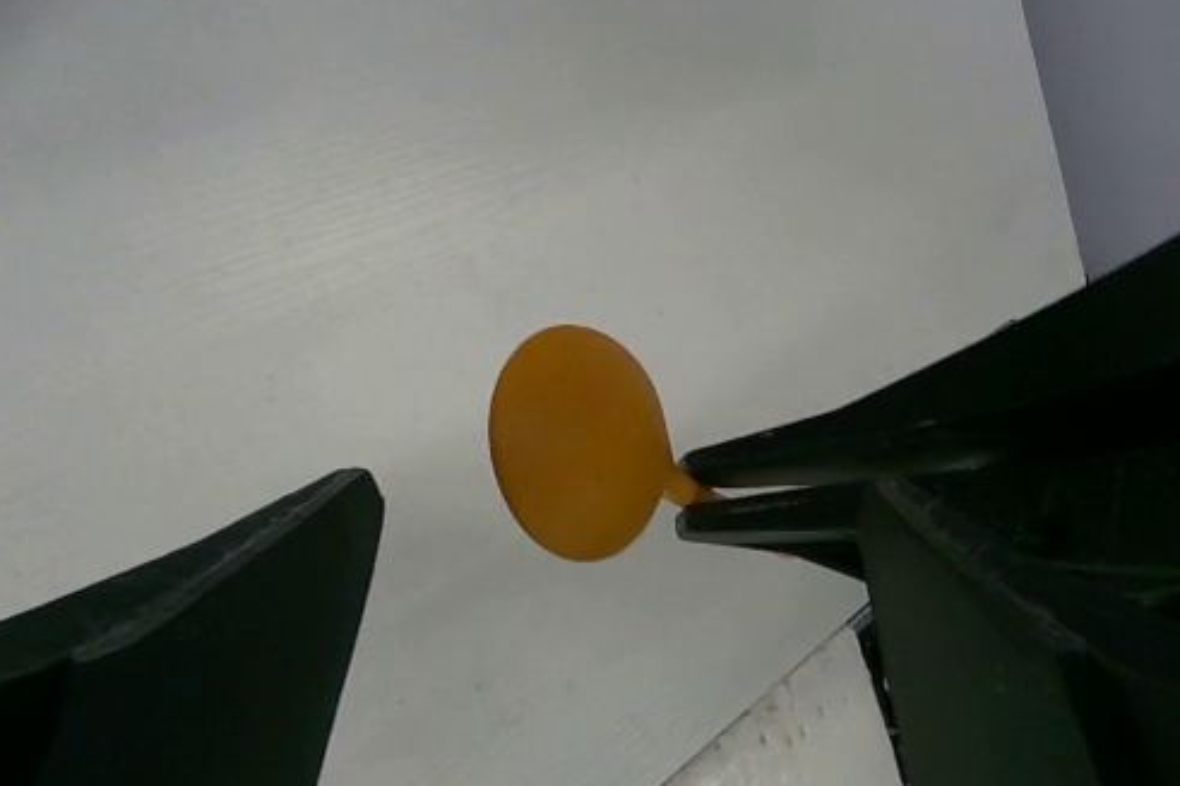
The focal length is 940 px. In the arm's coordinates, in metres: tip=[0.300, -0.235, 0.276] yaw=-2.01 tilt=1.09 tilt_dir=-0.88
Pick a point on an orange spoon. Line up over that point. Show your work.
Orange spoon: at (585, 467)
Going straight down, the gripper lands at: (533, 484)
Offset right in the image ~ 0.009 m
Offset up in the image ~ 0.003 m
Image right, in the arm's axes = (cos(yaw), sin(yaw)) = (cos(-2.01), sin(-2.01)) = (-0.425, -0.905)
Image up, in the arm's axes = (-sin(yaw), cos(yaw)) = (0.905, -0.425)
Move = offset right * image right + offset up * image up = 0.009 * (-0.425, -0.905) + 0.003 * (0.905, -0.425) = (-0.001, -0.009) m
Target = tip + move = (0.300, -0.235) + (-0.001, -0.009) = (0.299, -0.244) m
Length of the move = sqrt((-0.001)**2 + (-0.009)**2) = 0.009 m
Lined up before moving (within 0.02 m)? 0.009 < 0.02, so yes
